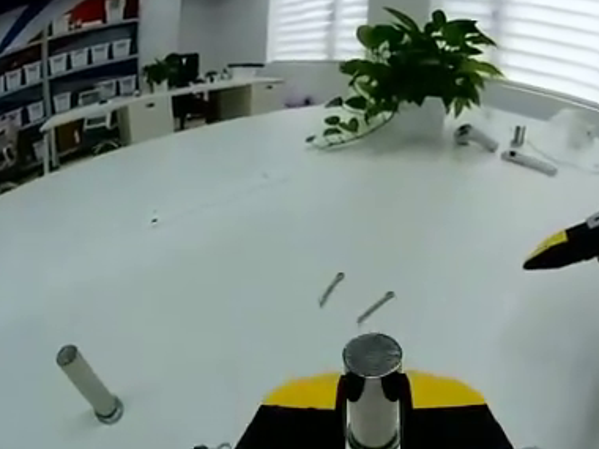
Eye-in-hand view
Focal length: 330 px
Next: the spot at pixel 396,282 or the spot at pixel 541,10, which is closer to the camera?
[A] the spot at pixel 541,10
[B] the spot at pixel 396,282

B

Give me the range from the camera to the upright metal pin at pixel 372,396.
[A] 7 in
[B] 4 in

B

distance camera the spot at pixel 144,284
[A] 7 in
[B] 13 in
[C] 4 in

B

